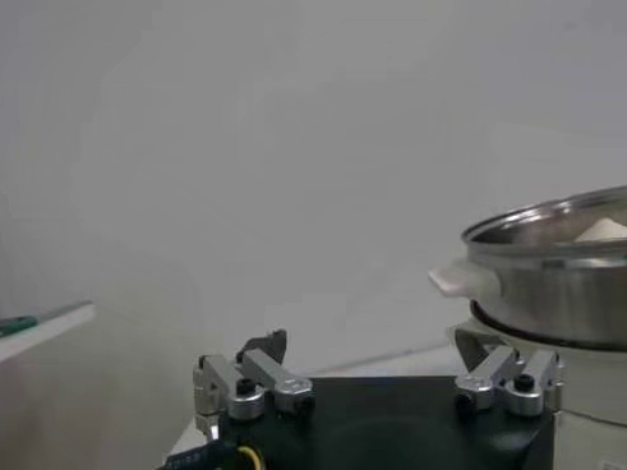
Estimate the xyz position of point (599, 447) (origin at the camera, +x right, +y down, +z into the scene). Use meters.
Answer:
(0.197, 0.147, 0.269)

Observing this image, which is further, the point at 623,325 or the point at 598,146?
the point at 598,146

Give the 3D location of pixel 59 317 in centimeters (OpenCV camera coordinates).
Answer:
(-31.8, 10.4, 55.3)

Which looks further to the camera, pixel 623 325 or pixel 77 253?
pixel 77 253

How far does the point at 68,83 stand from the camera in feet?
2.224

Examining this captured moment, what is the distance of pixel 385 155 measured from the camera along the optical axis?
0.657 metres

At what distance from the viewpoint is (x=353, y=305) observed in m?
0.690

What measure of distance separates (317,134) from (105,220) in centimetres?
36.6

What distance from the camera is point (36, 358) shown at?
2.418 ft

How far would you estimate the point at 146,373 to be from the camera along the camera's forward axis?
28.68 inches

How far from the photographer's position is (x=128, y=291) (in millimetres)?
712

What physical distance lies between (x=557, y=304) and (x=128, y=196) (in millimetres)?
633

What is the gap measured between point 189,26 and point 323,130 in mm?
256

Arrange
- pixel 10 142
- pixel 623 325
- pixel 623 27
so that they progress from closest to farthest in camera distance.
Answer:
1. pixel 623 325
2. pixel 623 27
3. pixel 10 142

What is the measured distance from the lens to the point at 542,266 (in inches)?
10.53

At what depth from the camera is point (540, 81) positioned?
0.626 meters

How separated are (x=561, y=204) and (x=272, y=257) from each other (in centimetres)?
42.5

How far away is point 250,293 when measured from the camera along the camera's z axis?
0.699 metres

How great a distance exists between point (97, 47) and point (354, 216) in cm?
46.9

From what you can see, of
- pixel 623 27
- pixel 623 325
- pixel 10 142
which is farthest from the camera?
pixel 10 142

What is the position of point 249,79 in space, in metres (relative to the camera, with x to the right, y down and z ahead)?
(-0.097, -0.239, 0.659)

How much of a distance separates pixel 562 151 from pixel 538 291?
46.7 cm

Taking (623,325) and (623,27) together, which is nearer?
(623,325)
